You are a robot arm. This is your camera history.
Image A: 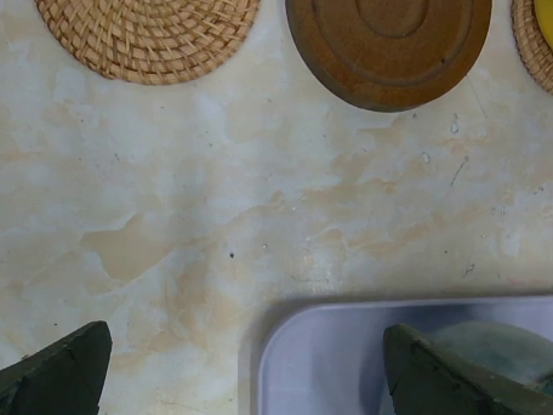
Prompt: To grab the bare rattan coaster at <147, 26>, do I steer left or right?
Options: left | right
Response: left

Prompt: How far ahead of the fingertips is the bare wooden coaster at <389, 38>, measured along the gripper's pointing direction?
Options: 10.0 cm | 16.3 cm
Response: 16.3 cm

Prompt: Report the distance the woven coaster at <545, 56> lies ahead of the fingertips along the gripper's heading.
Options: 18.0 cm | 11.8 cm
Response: 18.0 cm

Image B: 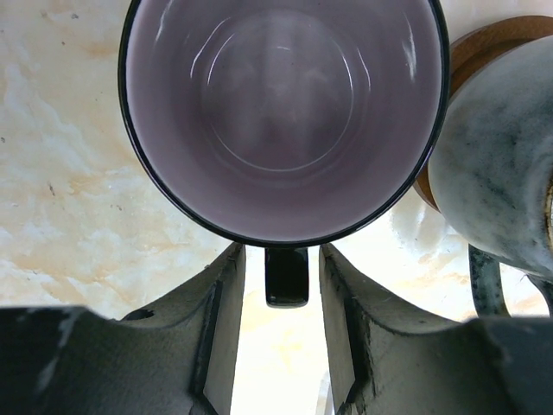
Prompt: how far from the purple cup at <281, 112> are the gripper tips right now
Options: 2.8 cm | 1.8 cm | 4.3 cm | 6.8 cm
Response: 6.8 cm

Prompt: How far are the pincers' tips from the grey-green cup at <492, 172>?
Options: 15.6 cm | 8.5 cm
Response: 8.5 cm

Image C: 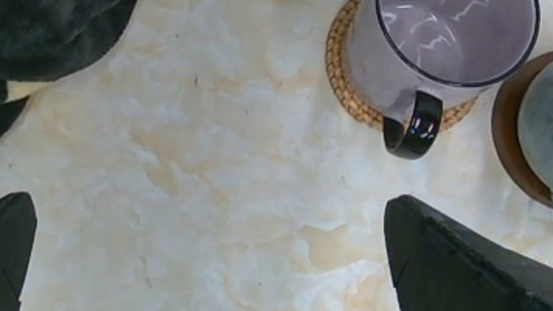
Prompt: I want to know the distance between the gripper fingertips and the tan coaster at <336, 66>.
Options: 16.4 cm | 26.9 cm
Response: 26.9 cm

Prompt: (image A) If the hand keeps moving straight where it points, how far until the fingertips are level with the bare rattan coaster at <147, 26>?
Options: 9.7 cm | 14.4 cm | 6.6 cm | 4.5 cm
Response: 14.4 cm

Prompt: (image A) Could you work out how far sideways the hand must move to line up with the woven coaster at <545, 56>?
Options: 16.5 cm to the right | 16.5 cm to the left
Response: 16.5 cm to the right

